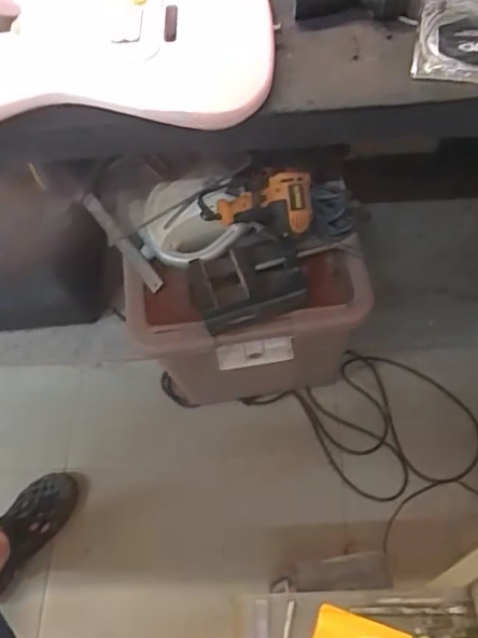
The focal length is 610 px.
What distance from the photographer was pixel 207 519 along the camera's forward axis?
1.257 metres

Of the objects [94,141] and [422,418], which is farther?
[422,418]

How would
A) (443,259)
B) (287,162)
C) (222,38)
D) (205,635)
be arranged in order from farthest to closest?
(443,259) → (205,635) → (287,162) → (222,38)

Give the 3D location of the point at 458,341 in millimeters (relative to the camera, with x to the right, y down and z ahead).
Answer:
(511, 51, 1403)

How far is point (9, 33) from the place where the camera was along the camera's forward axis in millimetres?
806

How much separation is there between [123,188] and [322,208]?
371 millimetres

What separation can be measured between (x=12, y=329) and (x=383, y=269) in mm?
949

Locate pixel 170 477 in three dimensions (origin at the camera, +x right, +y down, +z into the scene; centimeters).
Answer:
(-14.6, 33.9, 130.6)

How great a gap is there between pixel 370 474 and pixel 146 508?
1.555ft

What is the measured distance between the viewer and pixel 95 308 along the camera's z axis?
143.1cm

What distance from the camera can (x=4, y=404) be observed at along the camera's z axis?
1445mm

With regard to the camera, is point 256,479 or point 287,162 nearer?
point 287,162

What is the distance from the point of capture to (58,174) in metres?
1.097

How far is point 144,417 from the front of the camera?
1.386 meters

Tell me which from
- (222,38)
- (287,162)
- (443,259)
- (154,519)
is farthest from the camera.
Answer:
(443,259)

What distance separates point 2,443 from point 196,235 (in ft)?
2.228

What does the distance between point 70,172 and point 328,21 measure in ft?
1.728

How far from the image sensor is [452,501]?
121.0 centimetres

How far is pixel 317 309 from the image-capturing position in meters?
1.022

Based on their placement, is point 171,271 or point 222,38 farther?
point 171,271

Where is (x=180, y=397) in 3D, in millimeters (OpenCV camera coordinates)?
(-133, 178, 1388)

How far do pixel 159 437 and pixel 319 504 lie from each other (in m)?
0.375

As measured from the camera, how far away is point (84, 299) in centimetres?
140.1
